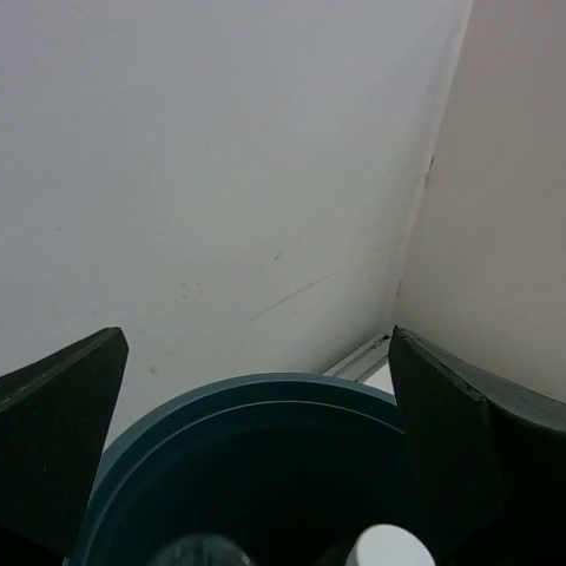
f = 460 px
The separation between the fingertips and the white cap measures fourteen centimetres.
